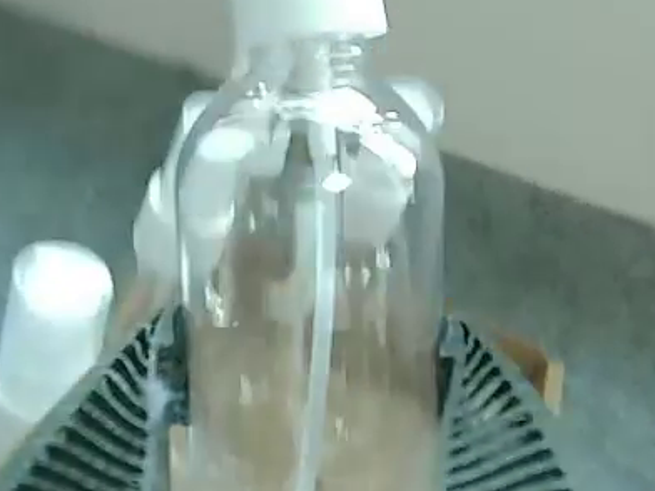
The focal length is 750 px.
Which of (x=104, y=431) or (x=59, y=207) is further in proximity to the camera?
(x=59, y=207)

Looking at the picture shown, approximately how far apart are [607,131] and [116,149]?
253 millimetres

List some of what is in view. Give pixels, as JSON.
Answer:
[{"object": "clear spray-topped bottle", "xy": [306, 239]}]

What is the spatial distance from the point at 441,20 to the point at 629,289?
0.162m

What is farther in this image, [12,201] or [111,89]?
[111,89]

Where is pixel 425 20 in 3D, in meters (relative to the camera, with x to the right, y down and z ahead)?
(0.051, -0.116, 0.381)

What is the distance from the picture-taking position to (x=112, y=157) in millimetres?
384

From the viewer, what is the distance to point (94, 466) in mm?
92

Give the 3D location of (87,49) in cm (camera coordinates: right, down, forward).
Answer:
(-14.3, -11.7, 44.4)

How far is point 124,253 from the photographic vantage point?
34.2 cm

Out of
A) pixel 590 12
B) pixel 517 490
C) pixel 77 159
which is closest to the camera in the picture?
pixel 517 490

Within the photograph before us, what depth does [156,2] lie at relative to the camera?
0.431 meters

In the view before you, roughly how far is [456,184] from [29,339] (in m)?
0.293

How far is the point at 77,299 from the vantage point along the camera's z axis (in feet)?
0.459

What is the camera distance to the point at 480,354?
114 millimetres

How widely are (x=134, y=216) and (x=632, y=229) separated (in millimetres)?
255

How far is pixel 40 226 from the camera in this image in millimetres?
346

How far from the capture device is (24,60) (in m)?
0.428
